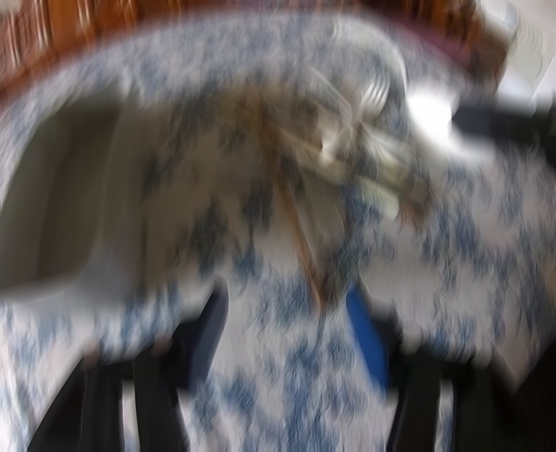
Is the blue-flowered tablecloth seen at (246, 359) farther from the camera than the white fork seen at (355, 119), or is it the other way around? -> The white fork is further away.
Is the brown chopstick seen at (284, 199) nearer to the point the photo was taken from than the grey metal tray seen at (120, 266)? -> no
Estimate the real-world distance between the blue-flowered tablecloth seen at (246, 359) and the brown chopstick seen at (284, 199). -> Straight line: 4.2 inches.
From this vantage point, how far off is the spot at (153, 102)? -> Roughly 9.7 inches.
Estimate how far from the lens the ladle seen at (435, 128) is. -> Depth: 3.9 inches.
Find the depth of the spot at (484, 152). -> About 3.5 inches from the camera.
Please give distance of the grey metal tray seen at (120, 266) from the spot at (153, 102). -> I'd say 8.4 inches.
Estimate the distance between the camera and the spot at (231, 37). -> The depth is 13.7 inches.
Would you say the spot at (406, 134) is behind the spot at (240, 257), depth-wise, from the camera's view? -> yes
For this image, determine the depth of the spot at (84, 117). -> Depth: 8.0 inches.
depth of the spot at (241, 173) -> Roughly 7.5 inches.
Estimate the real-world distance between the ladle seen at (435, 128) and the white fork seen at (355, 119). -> Around 4.7 inches.
